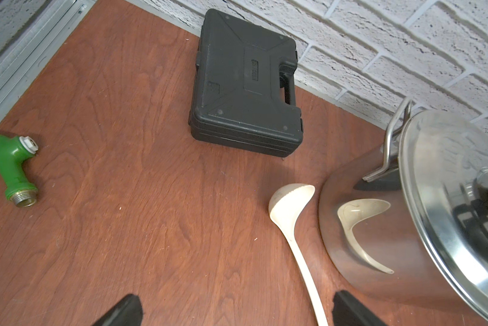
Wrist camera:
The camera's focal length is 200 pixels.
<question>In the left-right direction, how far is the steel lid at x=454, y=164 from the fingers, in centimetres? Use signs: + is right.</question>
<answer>25.3</answer>
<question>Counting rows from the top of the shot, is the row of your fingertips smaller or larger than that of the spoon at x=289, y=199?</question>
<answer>larger</answer>
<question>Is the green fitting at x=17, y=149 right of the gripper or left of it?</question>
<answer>left</answer>
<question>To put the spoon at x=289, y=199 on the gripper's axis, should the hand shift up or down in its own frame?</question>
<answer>down</answer>
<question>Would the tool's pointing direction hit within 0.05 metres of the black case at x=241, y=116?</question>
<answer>yes</answer>
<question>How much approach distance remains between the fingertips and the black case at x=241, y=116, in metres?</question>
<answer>0.259</answer>
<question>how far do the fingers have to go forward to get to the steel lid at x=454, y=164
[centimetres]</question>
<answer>15.8</answer>
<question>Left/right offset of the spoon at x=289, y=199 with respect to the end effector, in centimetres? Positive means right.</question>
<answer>7.7</answer>
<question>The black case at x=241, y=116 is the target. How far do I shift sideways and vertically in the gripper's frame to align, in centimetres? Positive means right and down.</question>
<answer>[0.5, -3.4]</answer>
